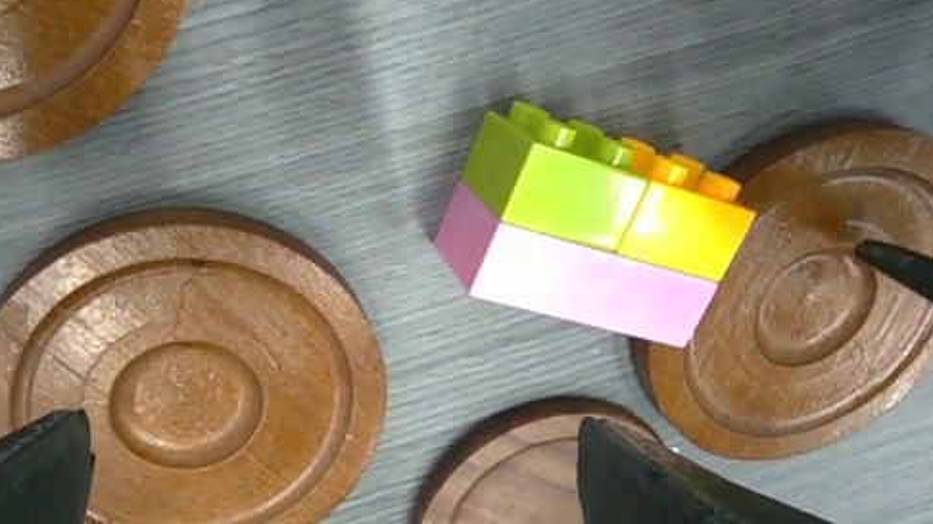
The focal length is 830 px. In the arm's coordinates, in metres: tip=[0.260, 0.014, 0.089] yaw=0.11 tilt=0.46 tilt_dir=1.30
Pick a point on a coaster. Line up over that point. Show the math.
Coaster: at (179, 325)
Spot straight below the gripper: (287, 285)
Error right in the image ≈ -0.027 m
Error up in the image ≈ -0.010 m
Image right, in the arm's axes = (cos(yaw), sin(yaw)) = (cos(0.11), sin(0.11)) = (0.994, 0.110)
Image up, in the arm's axes = (-sin(yaw), cos(yaw)) = (-0.110, 0.994)
Move = error right × image right + error up × image up = -0.027 × (0.994, 0.110) + (-0.010) × (-0.110, 0.994) = (-0.026, -0.013) m
Goal = tip + move = (0.260, 0.014) + (-0.026, -0.013) = (0.234, 0.001) m
Length of the move = √((-0.026)² + (-0.013)²) = 0.029 m
Lined up before moving (within 0.02 m)? 0.029 ≥ 0.02, so no
